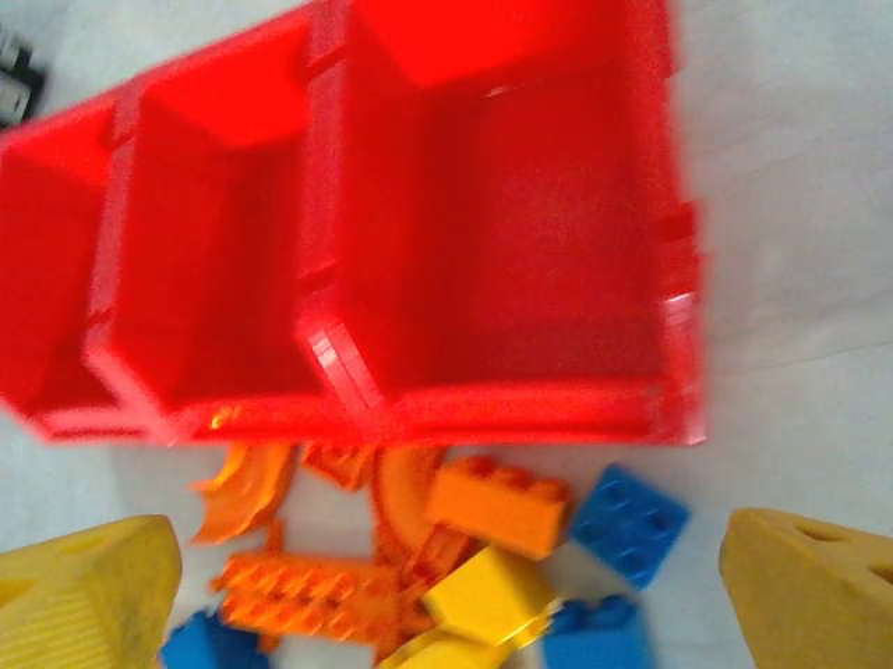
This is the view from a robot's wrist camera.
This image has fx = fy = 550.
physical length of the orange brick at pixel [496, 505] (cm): 5.2
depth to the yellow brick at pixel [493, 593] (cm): 19.6
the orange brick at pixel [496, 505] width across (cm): 2.8
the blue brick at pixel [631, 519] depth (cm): 19.0
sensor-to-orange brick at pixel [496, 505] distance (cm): 20.1
